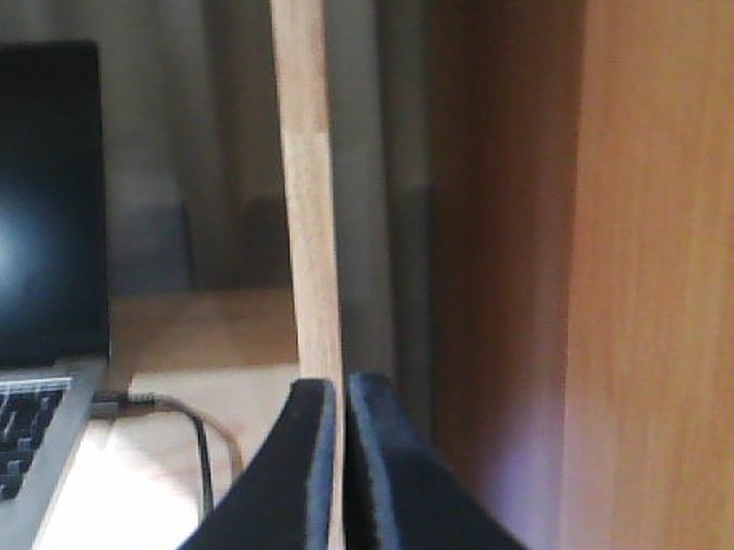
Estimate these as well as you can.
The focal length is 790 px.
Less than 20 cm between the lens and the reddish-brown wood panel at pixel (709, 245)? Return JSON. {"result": false}
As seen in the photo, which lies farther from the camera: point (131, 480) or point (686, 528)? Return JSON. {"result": "point (131, 480)"}
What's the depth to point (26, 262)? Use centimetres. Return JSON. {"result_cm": 52.5}
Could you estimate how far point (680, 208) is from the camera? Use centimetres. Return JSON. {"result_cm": 33.2}
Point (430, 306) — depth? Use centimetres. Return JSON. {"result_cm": 79.1}
